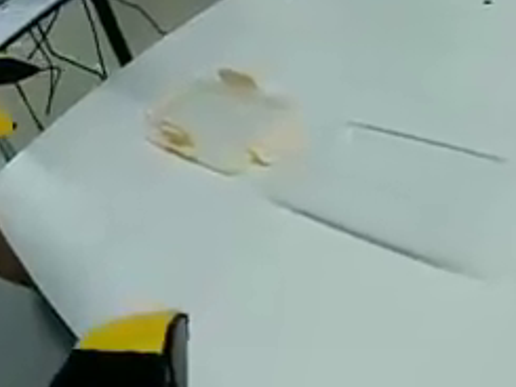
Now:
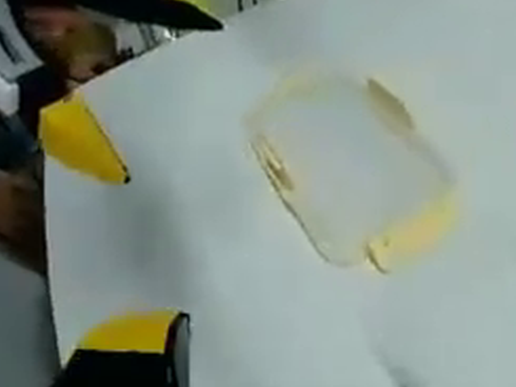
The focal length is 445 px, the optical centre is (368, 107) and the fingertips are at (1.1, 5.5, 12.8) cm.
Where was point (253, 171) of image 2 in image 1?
[159, 150]
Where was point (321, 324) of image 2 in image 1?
[237, 205]
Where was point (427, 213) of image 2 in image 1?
[285, 126]
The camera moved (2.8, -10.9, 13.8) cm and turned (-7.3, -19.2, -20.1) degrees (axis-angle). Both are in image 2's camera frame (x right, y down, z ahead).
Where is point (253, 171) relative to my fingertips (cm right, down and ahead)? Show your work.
In image 1: (159, 150)
Lens distortion: noticeable, but triangulation still works here
With the camera's turn undone = (159, 150) rotated by (7.3, 19.2, 20.1) degrees = (326, 49)
Shift in y = 49 - 171 = -122 px
Pixels from centre = 49 - 107 = -58 px
Depth = (focal length · move down - pixels from centre · move ahead) / shift = (445 · (-10.9) - (-58) · 13.8) / (-122) = (-4850.5 - (-800.4)) / (-122) = -4050.1 / (-122) = 33.2 cm
Right of the camera ≈ -8.8 cm
Down from the camera ≈ 4.9 cm
Offset = (right, down, depth) - fingertips = (-8.8, 4.9, 33.2) - (1.1, 5.5, 12.8) = (-9.9, -0.6, 20.4) cm
Between the fingers? no
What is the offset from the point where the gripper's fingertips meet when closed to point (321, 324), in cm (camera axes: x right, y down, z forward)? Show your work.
In image 1: (237, 205)
Lens distortion: too large to triangulate
Depth by eye ≈ 23.1 cm
Right of the camera ≈ -2.7 cm
Down from the camera ≈ 12.4 cm
Offset = (right, down, depth) - fingertips = (-2.7, 12.4, 23.1) - (1.1, 5.5, 12.8) = (-3.8, 6.9, 10.3) cm
Between the fingers? no
